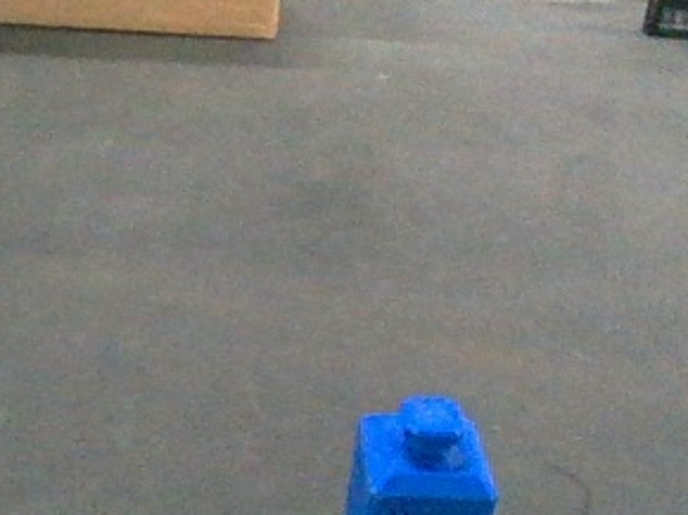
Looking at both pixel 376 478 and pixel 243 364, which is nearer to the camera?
pixel 376 478

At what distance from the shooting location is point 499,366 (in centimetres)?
55.0

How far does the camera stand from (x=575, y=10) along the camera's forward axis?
1474mm

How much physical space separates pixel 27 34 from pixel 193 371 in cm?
73.8

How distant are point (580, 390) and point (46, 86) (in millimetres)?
640

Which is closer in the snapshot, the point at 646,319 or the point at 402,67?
the point at 646,319

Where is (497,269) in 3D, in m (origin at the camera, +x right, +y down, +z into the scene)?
(0.101, 0.009, 0.667)

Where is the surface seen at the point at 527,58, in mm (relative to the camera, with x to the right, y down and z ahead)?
(213, -234, 1198)

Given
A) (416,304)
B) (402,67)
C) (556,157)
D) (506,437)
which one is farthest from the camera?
(402,67)

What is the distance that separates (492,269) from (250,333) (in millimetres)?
192

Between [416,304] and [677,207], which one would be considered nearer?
[416,304]

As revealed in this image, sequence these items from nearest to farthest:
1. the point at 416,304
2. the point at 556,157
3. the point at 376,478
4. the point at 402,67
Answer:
the point at 376,478
the point at 416,304
the point at 556,157
the point at 402,67

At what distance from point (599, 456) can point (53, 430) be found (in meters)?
0.269

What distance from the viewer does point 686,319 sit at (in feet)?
2.057

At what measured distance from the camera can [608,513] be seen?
0.445 m

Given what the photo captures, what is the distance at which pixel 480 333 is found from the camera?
583mm

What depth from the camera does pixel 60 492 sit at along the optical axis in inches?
16.38

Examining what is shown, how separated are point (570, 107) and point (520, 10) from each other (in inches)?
18.37

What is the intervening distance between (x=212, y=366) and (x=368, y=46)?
2.433 feet

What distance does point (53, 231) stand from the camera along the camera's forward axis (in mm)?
657

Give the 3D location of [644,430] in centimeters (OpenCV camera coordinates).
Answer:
(15.3, 9.0, 51.0)

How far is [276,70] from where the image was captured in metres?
1.066

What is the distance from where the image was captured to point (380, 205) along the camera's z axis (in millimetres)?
750
